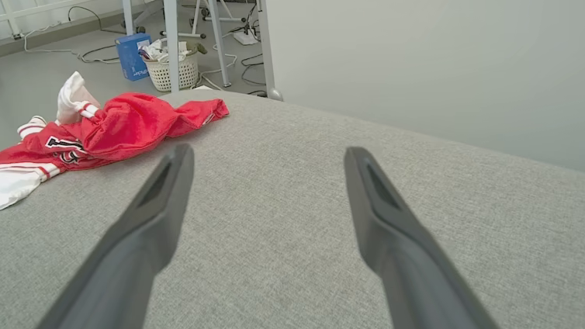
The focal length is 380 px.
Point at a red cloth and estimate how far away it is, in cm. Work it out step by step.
Location: (136, 119)
Edges: (92, 113), (107, 163)
Size in the image = sqrt((107 - 92)^2 + (163 - 113)^2) = 52 px
Physical size: about 5.5 cm
Depth = focal length * physical size / size in the image = 380 * 5.5 / 52 = 40.2 cm
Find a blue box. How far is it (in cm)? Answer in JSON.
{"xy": [129, 43], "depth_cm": 173.7}
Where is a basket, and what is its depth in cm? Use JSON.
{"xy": [157, 67], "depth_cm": 159.7}
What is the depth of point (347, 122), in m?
0.46
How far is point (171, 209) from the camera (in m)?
0.09
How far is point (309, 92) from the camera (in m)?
0.81
